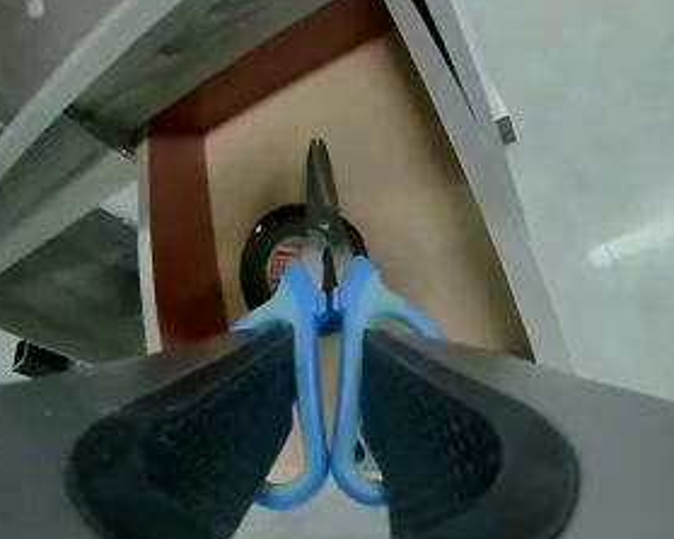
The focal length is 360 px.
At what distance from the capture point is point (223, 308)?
0.768ft

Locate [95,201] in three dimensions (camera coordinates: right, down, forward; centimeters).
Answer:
(-18.4, -4.1, 24.6)

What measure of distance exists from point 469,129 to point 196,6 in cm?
13.2

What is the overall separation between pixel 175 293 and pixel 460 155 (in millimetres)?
167

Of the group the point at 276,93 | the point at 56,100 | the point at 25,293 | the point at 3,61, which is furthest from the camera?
the point at 25,293

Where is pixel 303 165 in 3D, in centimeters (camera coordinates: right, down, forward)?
(-2.1, -6.2, 21.5)

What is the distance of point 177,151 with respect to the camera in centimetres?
22.8

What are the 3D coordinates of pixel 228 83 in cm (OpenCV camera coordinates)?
(-7.2, -11.7, 20.9)

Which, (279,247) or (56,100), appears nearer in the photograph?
(56,100)

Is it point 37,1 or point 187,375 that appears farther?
point 37,1

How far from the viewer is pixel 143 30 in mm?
97

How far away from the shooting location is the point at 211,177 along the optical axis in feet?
0.817

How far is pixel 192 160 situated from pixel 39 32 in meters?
0.583

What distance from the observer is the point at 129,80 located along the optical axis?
0.539 feet

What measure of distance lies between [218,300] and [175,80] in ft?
0.449

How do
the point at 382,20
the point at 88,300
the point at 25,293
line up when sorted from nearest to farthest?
1. the point at 382,20
2. the point at 25,293
3. the point at 88,300

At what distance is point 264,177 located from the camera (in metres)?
0.227

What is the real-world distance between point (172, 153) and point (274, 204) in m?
0.080

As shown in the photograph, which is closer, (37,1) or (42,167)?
(42,167)

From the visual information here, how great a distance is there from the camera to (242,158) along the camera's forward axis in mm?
237

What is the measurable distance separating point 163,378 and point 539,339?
0.368 ft

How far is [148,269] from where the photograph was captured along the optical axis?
193 mm

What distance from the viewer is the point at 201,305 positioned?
219mm
